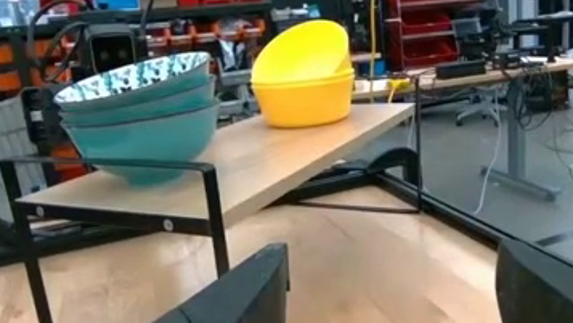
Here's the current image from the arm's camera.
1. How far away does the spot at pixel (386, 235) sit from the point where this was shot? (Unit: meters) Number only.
0.624
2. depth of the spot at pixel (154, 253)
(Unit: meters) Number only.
0.672
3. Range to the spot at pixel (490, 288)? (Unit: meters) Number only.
0.468
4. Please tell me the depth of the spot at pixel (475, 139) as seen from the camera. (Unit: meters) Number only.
4.337
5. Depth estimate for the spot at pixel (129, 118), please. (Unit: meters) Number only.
0.369
